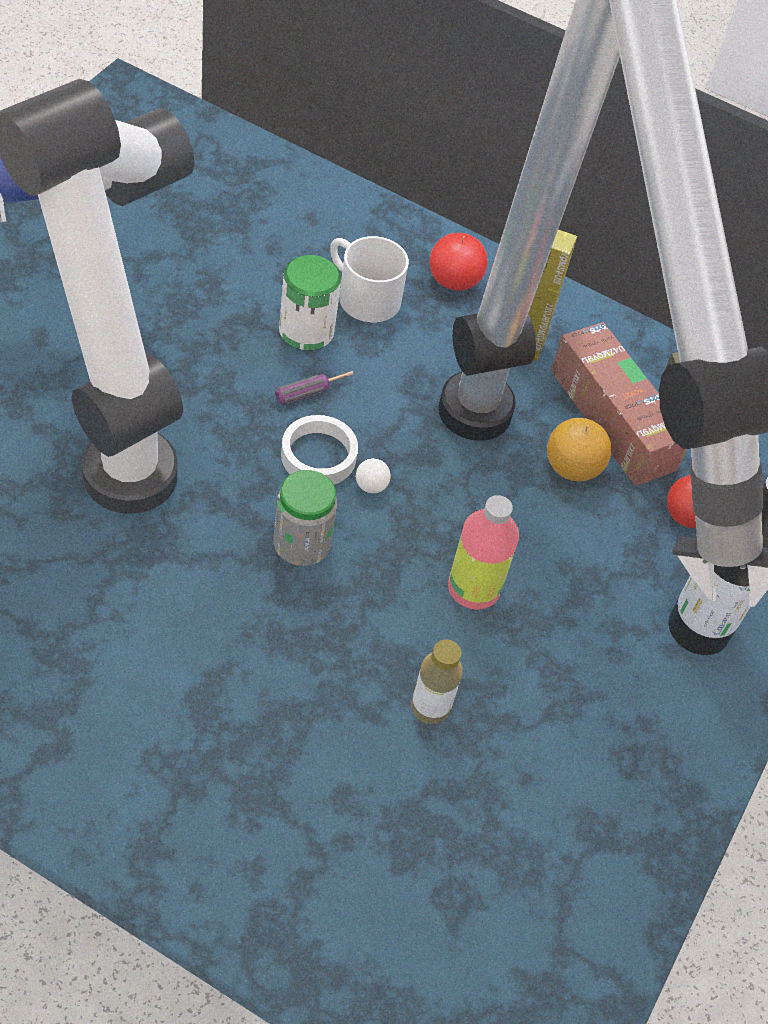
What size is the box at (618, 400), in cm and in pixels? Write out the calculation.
True span ≈ 22.6 cm
Opposite edges: (568, 333), (671, 472)
Apparent span = sqrt((671 - 568)^2 + (472 - 333)^2) = 173 px
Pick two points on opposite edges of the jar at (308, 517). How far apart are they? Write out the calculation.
True span ≈ 6.6 cm
Opposite edges: (276, 515), (334, 520)
Apparent span = sqrt((334 - 276)^2 + (520 - 515)^2) = 58 px
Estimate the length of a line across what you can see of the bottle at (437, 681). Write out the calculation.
True span ≈ 4.3 cm
Opposite edges: (419, 676), (457, 687)
Apparent span = sqrt((457 - 419)^2 + (687 - 676)^2) = 40 px
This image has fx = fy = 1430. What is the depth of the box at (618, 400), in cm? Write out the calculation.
Depth = focal length * true span / apparent span = 1430 * 22.6 / 173 = 186.8 cm
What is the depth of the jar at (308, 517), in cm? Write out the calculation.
Depth = focal length * true span / apparent span = 1430 * 6.6 / 58 = 162.7 cm
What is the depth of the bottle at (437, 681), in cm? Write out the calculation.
Depth = focal length * true span / apparent span = 1430 * 4.3 / 40 = 153.7 cm
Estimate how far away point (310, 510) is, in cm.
161.2
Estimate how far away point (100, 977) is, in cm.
206.3
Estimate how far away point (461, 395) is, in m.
1.822
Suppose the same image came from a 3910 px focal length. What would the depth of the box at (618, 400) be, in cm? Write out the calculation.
Depth = focal length * true span / apparent span = 3910 * 22.6 / 173 = 510.8 cm
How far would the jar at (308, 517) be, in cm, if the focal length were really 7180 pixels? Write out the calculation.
Depth = focal length * true span / apparent span = 7180 * 6.6 / 58 = 817.0 cm
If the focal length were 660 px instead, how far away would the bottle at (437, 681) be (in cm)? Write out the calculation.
Depth = focal length * true span / apparent span = 660 * 4.3 / 40 = 71.0 cm
